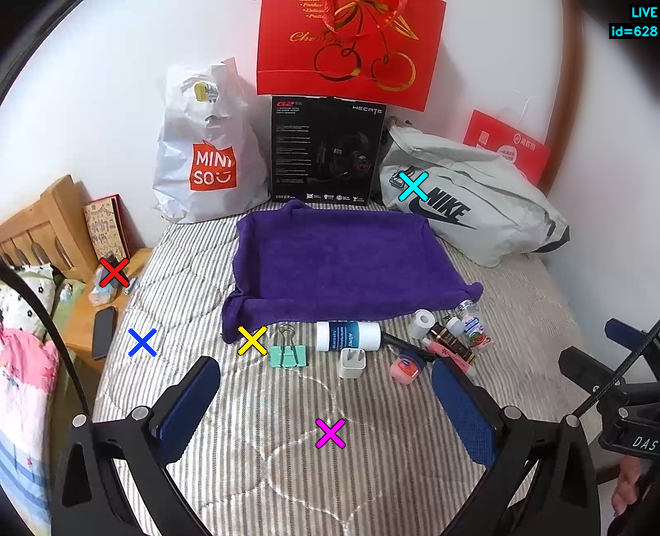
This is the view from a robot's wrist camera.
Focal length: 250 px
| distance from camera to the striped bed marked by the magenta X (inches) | 9.3 |
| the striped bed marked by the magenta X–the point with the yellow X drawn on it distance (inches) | 5.8 |
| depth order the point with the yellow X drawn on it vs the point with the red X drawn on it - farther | point with the red X drawn on it |
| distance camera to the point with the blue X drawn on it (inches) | 11.0 |
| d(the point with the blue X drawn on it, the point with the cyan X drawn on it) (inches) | 21.4 |
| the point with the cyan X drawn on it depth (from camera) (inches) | 18.0 |
